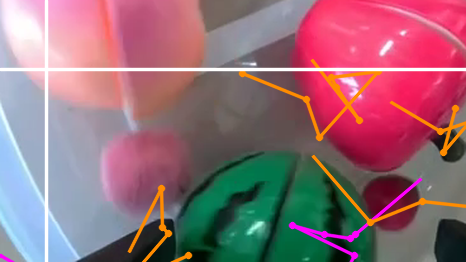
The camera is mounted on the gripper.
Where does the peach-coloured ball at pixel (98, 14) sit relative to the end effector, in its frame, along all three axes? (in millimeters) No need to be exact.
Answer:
left: 51 / up: 57 / forward: 3
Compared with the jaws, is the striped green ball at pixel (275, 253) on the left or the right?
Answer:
left
